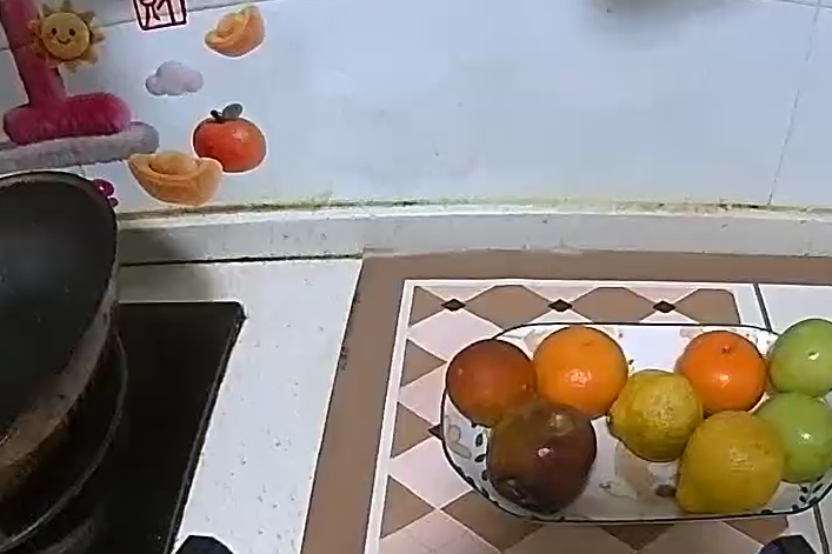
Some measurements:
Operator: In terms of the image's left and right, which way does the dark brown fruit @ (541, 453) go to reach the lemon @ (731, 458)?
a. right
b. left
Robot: a
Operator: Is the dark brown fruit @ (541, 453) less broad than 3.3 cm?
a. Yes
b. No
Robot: b
